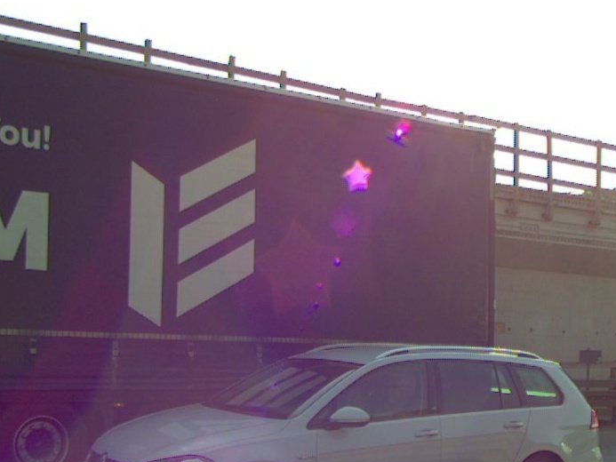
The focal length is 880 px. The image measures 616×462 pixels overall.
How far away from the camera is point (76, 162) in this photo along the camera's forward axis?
835 cm

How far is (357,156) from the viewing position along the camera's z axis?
10.0 m

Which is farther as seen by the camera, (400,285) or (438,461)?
(400,285)

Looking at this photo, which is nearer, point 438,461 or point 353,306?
point 438,461

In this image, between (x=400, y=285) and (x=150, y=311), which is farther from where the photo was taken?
(x=400, y=285)

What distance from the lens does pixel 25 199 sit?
8.05 metres

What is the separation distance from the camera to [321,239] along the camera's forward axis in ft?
31.7

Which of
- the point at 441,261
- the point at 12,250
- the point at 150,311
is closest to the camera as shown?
the point at 12,250

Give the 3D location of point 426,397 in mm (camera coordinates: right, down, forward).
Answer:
(961, 1307, 7057)

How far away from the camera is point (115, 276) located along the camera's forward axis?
8.43 metres

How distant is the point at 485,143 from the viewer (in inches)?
439

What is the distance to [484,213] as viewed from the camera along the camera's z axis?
11.0 metres

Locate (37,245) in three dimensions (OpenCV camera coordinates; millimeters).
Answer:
(-2485, 132, 8042)

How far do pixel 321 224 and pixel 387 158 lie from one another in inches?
46.5

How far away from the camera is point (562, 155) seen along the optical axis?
21177 mm

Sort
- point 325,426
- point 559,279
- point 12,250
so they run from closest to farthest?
1. point 325,426
2. point 12,250
3. point 559,279

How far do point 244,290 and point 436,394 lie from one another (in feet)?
9.26

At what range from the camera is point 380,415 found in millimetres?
6162

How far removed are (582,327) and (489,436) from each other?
55.4 ft

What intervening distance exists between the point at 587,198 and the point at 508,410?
1571 centimetres

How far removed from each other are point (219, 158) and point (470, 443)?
402 cm

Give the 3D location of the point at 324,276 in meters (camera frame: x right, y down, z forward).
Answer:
(0.18, 0.49, 9.64)

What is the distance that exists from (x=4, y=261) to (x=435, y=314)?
5.00m
